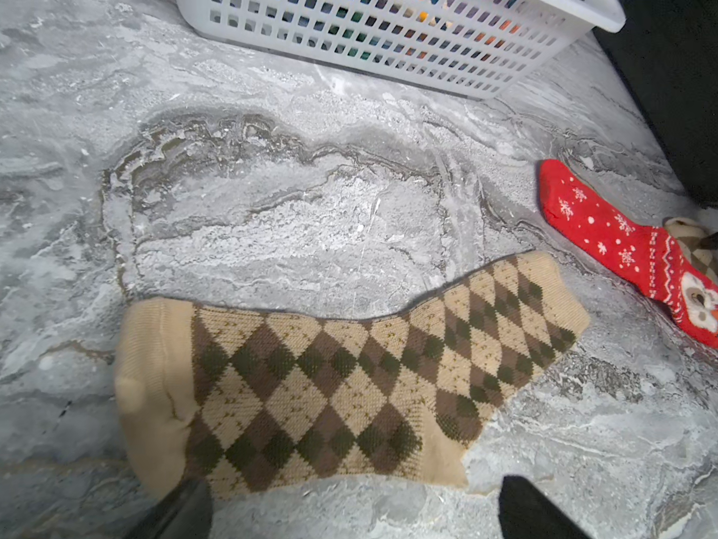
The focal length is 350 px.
Lateral shift needed to align the end effector with the tan-brown argyle sock at (261, 400) in centimetres? Return JSON. Count right as positive. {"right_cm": -4.6}
You're trying to reach the red sock at (640, 253). Move left or right? Return JSON. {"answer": "right"}
What's the z-distance of the red sock at (640, 253) from the camera in centimetres? Return JSON. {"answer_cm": 33.9}
